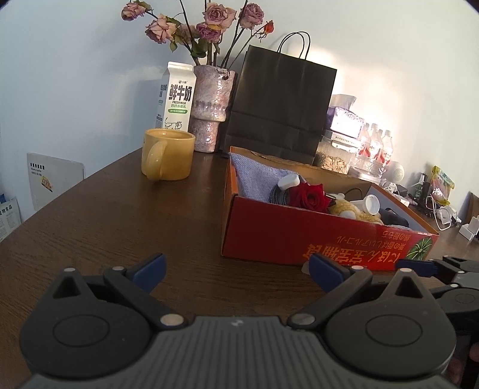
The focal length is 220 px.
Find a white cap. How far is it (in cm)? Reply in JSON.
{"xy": [288, 181], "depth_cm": 26.8}
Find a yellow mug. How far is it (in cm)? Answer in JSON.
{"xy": [167, 154], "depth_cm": 34.9}
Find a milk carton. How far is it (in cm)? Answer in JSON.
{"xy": [178, 80], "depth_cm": 47.1}
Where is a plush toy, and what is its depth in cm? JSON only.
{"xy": [343, 208], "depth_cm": 27.7}
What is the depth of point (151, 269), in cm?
10.8
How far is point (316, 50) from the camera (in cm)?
56.2
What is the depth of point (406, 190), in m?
0.68
